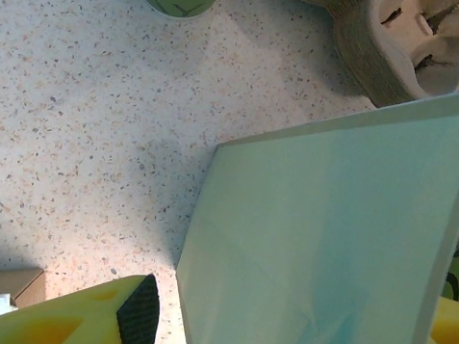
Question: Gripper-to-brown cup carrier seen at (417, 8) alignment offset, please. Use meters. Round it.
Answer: right: 0.13, up: 0.04

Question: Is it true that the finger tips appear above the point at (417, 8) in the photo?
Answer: no

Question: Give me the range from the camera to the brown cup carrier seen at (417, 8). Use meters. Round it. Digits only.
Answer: 0.30

